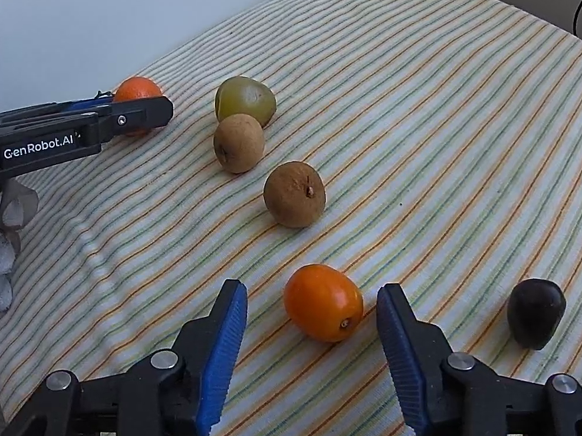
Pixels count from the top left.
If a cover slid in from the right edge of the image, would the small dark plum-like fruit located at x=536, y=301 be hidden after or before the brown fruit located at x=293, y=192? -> before
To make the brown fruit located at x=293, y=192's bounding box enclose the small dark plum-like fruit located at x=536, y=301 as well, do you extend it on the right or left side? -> right
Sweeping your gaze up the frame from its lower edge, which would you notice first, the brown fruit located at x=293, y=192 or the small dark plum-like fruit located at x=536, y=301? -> the small dark plum-like fruit
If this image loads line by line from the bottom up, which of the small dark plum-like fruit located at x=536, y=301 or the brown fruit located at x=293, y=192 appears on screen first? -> the small dark plum-like fruit
